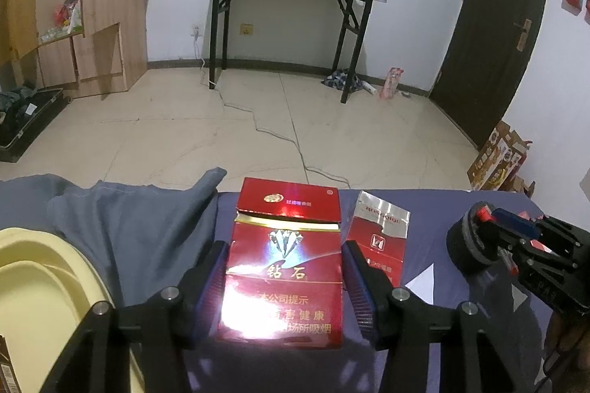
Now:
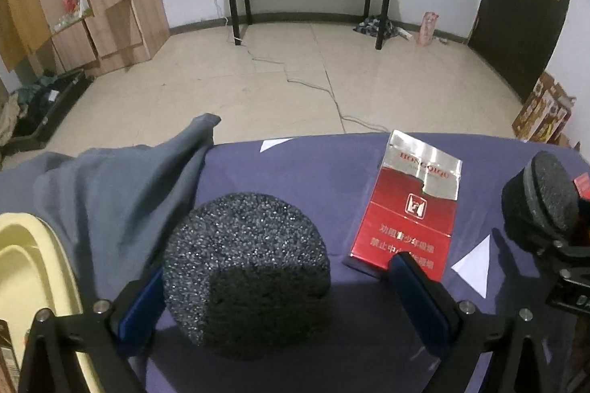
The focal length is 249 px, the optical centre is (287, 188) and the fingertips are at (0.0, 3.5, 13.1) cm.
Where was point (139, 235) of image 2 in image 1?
[175, 261]
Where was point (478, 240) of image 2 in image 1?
[425, 266]
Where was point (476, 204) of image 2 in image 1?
[422, 241]
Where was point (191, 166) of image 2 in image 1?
[211, 211]
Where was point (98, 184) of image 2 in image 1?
[119, 215]
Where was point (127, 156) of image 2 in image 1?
[146, 195]
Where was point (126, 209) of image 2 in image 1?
[162, 239]
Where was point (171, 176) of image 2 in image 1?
[196, 217]
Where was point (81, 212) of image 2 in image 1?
[106, 238]
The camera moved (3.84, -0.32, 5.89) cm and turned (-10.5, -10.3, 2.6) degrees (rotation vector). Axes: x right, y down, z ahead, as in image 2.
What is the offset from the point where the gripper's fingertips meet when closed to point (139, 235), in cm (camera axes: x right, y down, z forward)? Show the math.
In image 1: (175, 261)
Lens distortion: too large to triangulate
Depth: about 13.6 cm
Right of the camera: about -9.4 cm
Down from the camera: about 3.0 cm
Offset = (right, down, depth) - fingertips = (-9.4, 3.0, 13.6) - (0.0, 3.5, 13.1) = (-9.4, -0.5, 0.5) cm
Between the fingers? no
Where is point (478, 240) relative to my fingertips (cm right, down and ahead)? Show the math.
In image 1: (425, 266)
Lens distortion: too large to triangulate
Depth: about 17.2 cm
Right of the camera: about 17.3 cm
Down from the camera: about 4.7 cm
Offset = (right, down, depth) - fingertips = (17.3, 4.7, 17.2) - (0.0, 3.5, 13.1) = (17.3, 1.2, 4.1) cm
Between the fingers? no
